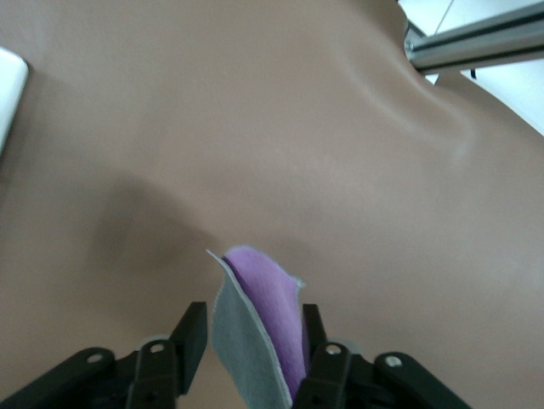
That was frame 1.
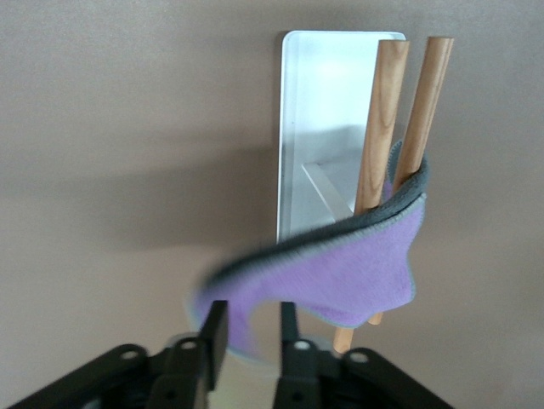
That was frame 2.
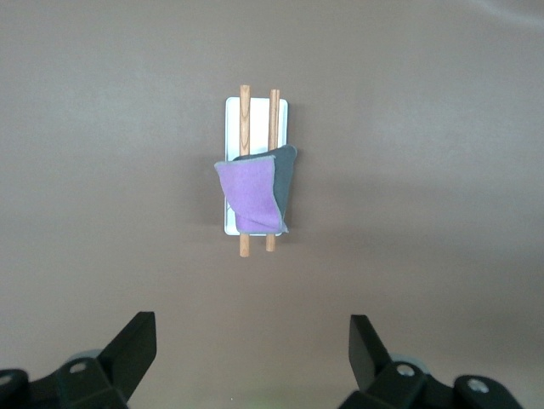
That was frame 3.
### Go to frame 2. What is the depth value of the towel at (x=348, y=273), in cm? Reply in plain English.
It's roughly 21.8 cm from the lens.

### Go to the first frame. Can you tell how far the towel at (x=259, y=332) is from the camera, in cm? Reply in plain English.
Approximately 17.0 cm.

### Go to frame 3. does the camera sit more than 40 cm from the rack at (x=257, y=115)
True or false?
true

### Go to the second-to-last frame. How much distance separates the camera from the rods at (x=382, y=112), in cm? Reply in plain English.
Depth: 17.7 cm.

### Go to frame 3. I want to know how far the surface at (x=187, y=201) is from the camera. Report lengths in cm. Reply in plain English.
Roughly 59.5 cm.

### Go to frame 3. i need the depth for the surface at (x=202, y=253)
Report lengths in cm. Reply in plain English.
It's about 61.3 cm away.

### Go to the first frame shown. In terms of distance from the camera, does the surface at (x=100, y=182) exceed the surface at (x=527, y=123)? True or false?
false

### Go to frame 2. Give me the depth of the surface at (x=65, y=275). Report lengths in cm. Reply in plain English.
35.3 cm, roughly.

